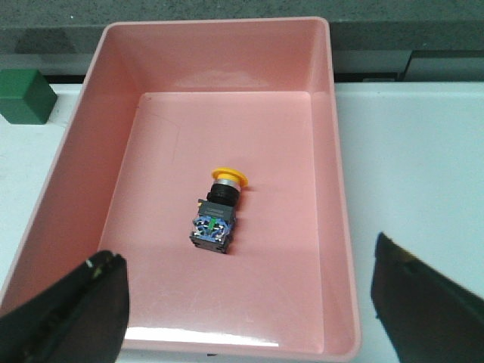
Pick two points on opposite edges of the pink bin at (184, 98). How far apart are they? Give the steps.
Actual size ~ 23.4 cm
Opposite edges: (51, 172), (343, 190)
Size in the image = sqrt((343 - 51)**2 + (190 - 172)**2) = 293 px
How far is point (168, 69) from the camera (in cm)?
44.5
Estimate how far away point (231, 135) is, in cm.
43.6
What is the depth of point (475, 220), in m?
0.366
